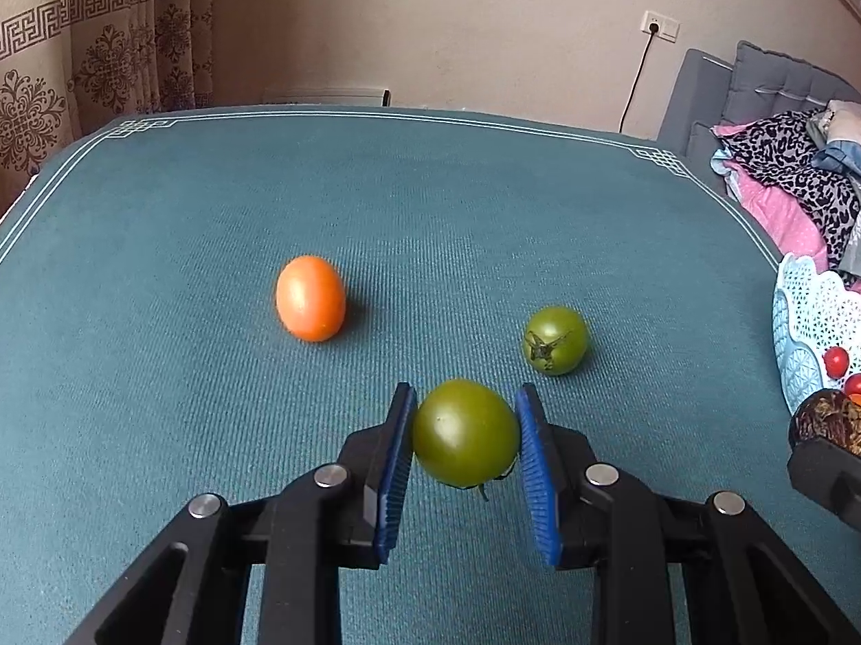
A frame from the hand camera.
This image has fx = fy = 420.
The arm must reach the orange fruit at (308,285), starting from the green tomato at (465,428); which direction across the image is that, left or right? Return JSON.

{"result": "left"}

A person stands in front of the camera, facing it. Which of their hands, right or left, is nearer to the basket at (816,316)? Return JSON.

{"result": "left"}

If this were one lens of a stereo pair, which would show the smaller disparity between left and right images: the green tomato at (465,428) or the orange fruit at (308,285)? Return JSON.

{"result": "the orange fruit"}

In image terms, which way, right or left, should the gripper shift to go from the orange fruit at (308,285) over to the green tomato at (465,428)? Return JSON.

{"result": "right"}

